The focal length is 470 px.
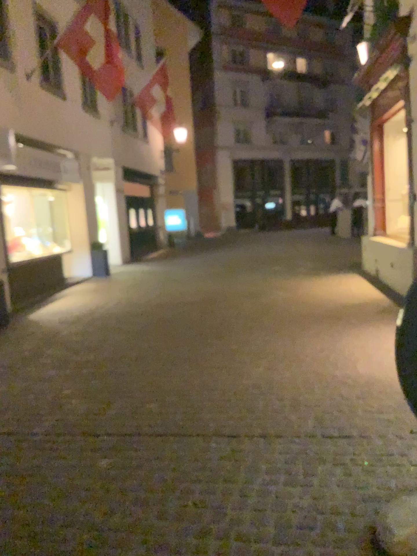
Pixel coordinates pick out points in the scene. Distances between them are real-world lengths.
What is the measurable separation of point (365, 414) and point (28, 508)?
2.15m

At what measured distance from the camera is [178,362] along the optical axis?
4.75 m

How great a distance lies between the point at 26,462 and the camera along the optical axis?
310cm

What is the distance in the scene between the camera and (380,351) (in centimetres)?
425

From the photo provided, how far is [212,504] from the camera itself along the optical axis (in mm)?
2422

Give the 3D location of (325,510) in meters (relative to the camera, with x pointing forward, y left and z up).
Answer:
(2.27, -0.57, -1.15)

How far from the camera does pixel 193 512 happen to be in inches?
93.7

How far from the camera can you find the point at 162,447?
3.07m

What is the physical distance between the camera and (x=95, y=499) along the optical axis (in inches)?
102

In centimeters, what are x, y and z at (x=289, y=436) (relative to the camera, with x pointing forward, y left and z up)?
(301, -52, -105)

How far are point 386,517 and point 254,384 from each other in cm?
189

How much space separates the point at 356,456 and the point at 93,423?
192 centimetres

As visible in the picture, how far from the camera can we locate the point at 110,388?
13.9 feet

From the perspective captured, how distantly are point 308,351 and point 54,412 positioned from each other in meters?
2.36

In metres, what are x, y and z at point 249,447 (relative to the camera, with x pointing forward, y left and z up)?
(2.93, -0.26, -1.09)

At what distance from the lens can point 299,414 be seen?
10.8 ft
